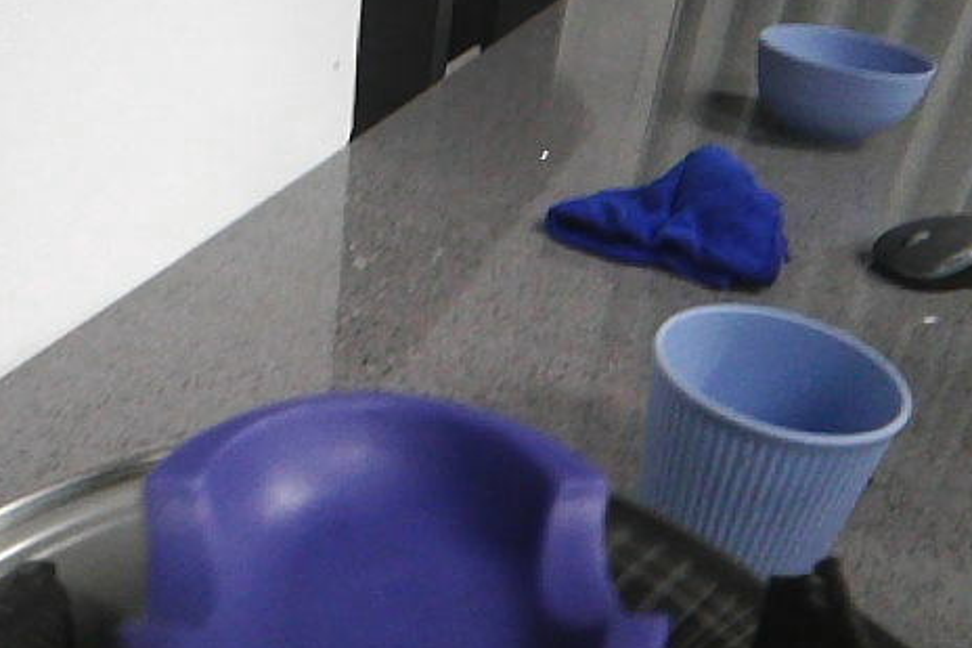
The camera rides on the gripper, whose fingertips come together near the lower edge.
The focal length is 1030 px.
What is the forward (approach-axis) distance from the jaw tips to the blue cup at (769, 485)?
About 0.187 m.
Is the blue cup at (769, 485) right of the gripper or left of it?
Confirmed: right.
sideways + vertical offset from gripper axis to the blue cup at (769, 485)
It's 0.111 m to the right and 0.081 m down in the gripper's frame.
